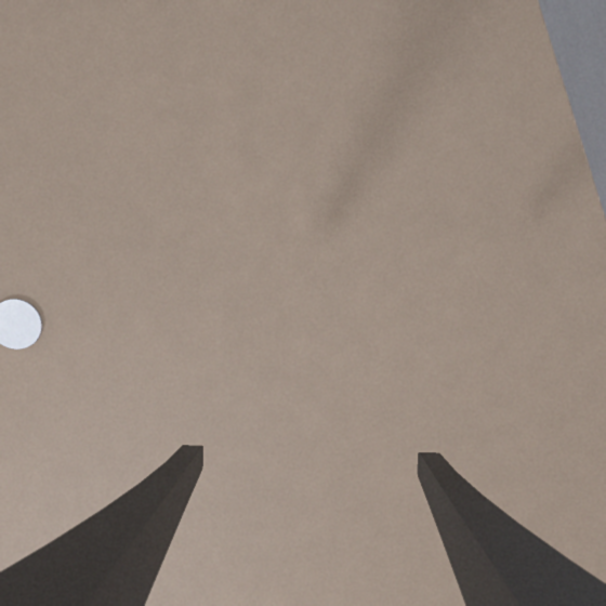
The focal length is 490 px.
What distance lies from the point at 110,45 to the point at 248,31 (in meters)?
0.057

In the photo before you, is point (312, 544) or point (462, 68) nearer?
point (462, 68)

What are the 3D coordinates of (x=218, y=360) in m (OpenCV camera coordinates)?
(-0.038, 0.026, 0.221)

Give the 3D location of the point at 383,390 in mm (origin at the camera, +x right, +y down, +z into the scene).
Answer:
(37, 40, 227)

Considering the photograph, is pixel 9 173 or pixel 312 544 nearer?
pixel 9 173

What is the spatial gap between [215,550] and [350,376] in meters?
0.105

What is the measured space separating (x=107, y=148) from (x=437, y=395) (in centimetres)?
18.3

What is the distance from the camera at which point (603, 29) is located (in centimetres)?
50.4

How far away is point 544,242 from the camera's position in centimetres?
22.1

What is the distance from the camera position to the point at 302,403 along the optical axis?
226mm

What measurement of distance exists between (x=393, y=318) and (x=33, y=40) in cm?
19.2

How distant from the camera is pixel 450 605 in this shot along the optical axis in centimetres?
24.2

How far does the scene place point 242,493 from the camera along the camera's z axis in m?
0.230

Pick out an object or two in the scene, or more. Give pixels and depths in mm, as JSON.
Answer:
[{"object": "coin", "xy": [20, 324], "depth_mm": 214}]

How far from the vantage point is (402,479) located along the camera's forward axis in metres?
0.233

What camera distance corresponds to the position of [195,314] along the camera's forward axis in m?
0.218

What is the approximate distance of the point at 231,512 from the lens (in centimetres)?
23.1
